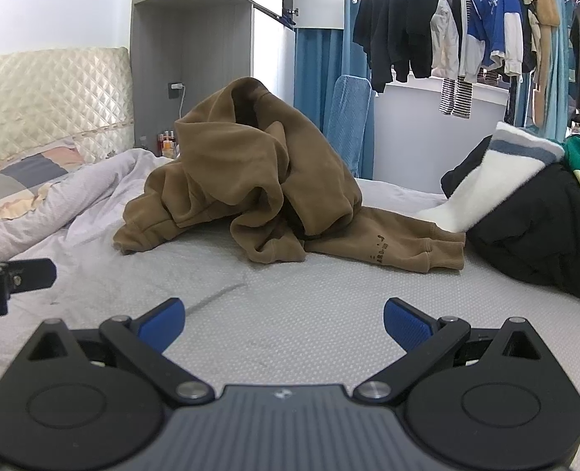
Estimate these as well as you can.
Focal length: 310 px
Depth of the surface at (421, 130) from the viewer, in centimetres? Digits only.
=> 213.3
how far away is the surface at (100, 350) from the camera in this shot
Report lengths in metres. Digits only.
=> 0.075
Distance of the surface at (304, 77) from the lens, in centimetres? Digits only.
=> 214.6
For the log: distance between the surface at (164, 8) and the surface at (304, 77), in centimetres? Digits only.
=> 121.1
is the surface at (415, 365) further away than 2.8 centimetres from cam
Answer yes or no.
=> Yes.
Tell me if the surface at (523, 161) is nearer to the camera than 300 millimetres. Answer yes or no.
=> No.
